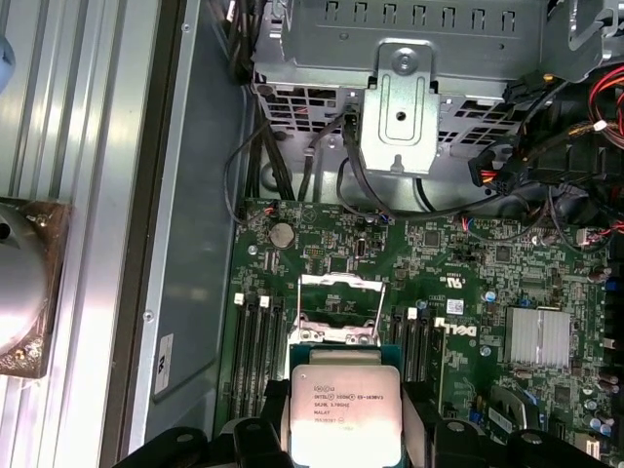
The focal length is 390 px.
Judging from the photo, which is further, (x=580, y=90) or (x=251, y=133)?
(x=251, y=133)

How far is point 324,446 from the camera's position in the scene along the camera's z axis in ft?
0.431

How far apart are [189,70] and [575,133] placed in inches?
8.89

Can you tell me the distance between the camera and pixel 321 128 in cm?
32.3

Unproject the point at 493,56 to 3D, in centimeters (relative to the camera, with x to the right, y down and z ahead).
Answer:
(11.6, -11.6, 24.3)

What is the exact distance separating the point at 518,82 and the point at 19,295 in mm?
402

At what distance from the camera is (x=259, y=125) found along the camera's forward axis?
334 millimetres

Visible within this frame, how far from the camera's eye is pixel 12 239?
0.321 metres

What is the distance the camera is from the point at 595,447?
0.292 meters

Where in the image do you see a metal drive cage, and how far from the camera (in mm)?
(400, 88), 244 mm

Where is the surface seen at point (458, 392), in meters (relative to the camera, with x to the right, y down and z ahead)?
(0.117, 0.122, 0.305)

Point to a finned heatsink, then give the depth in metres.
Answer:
(536, 336), 0.297 metres

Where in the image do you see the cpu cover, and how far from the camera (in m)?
(338, 279), 0.317 m

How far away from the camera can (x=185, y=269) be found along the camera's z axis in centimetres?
21.1

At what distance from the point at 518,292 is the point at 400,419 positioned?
221 millimetres

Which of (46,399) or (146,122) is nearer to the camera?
(146,122)

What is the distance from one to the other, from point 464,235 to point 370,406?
0.217 metres

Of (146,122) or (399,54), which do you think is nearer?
(146,122)

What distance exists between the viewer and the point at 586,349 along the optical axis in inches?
11.92

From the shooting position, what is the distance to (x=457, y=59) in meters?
0.245
